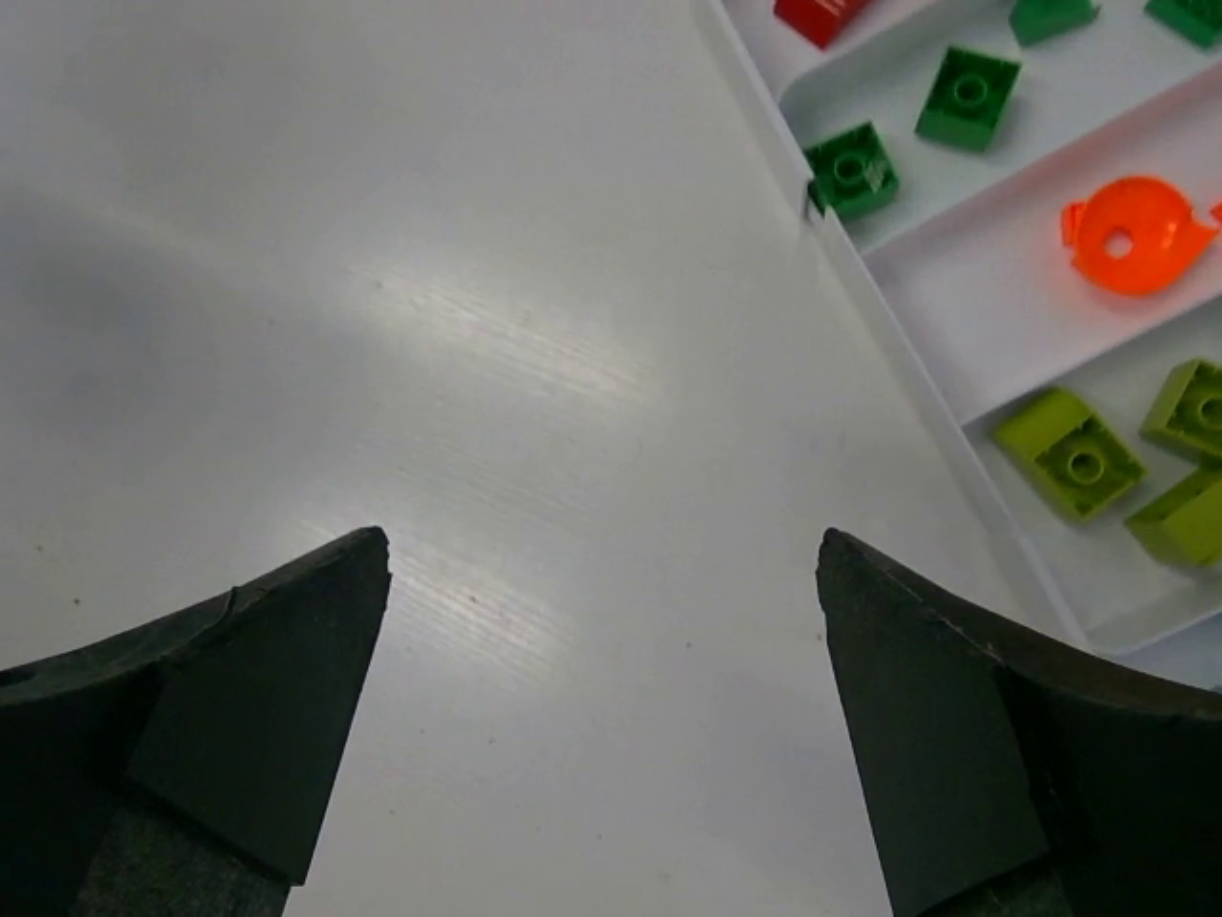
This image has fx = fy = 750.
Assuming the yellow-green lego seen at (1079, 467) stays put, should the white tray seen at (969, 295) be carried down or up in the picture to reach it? down
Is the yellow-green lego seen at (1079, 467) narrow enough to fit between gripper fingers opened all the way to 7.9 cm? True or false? True.
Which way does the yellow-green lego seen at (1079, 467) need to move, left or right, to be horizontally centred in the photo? left
